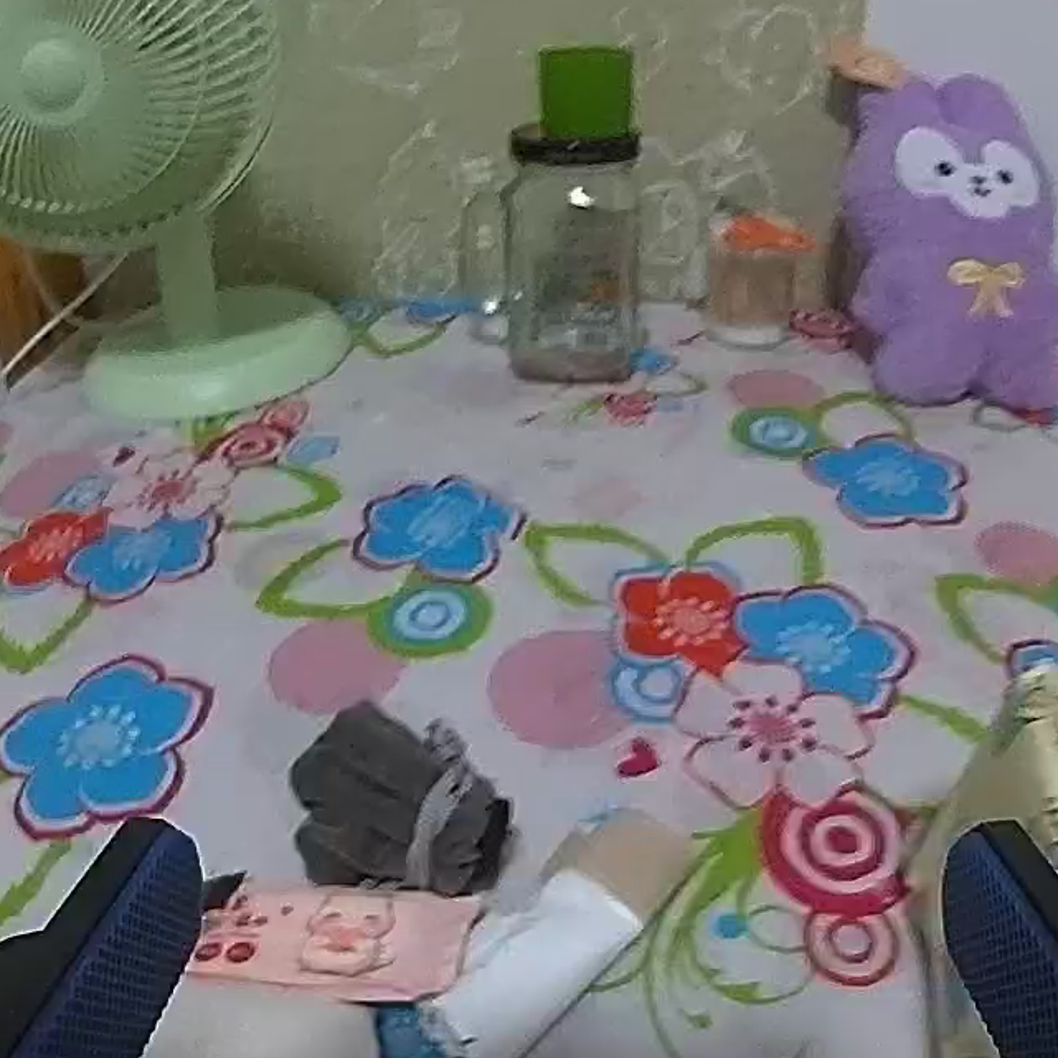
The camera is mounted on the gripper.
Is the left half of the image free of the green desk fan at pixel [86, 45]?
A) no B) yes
A
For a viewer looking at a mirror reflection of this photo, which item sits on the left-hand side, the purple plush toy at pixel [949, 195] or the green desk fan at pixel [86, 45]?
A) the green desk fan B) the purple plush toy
B
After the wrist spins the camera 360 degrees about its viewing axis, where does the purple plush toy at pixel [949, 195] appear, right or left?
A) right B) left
A
